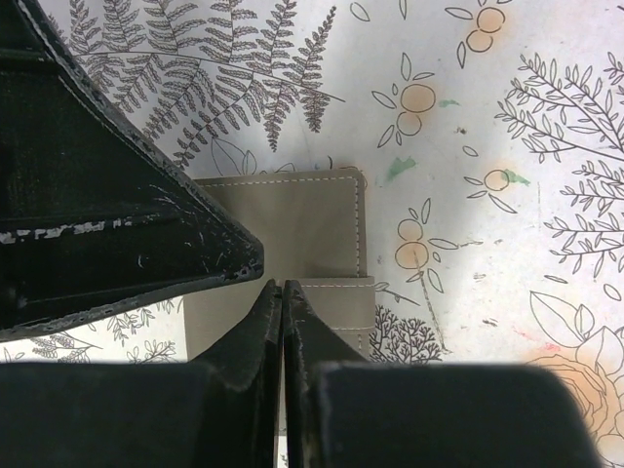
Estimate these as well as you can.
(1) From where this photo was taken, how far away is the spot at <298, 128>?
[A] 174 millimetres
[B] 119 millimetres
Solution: [A]
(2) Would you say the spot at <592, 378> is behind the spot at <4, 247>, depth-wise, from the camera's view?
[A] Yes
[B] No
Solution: [A]
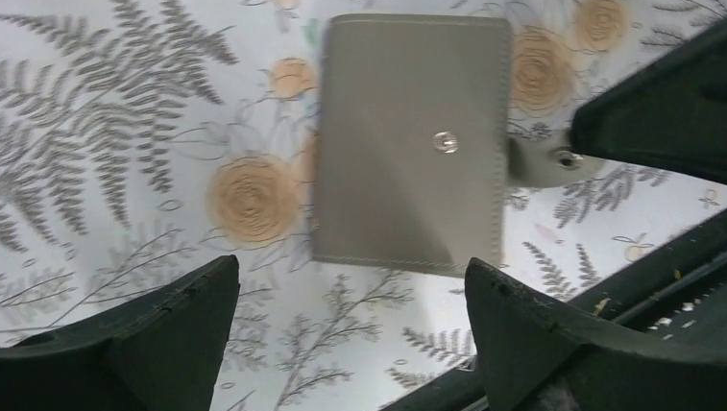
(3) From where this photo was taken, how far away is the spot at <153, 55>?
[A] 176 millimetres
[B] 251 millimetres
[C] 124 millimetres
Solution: [A]
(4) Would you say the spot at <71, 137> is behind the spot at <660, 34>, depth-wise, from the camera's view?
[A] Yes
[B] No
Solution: [B]
